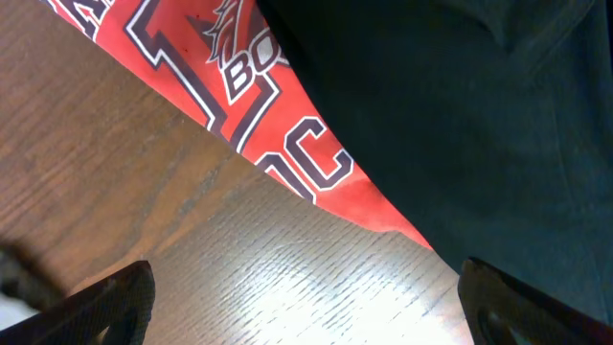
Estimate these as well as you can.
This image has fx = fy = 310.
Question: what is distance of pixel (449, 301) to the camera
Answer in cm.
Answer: It's about 23.1 cm away.

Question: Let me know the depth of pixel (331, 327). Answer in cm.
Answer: Close to 23.1 cm.

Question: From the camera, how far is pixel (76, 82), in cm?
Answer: Maybe 20.2 cm.

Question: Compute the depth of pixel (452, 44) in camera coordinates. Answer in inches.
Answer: Estimated at 7.7 in.

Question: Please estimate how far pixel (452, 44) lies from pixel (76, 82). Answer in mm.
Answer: They're about 245 mm apart.

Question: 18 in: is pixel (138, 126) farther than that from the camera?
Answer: no

